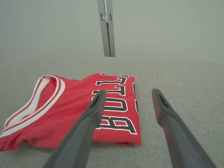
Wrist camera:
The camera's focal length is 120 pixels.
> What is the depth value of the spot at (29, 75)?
Looks like 373 millimetres.
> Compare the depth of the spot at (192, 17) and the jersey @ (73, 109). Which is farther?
The spot at (192, 17) is the farther one.
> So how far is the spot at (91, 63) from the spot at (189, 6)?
Estimated: 594 millimetres.
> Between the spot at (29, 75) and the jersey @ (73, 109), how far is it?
The distance is about 256 millimetres.
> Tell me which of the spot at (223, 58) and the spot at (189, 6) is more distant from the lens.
The spot at (223, 58) is the more distant one.
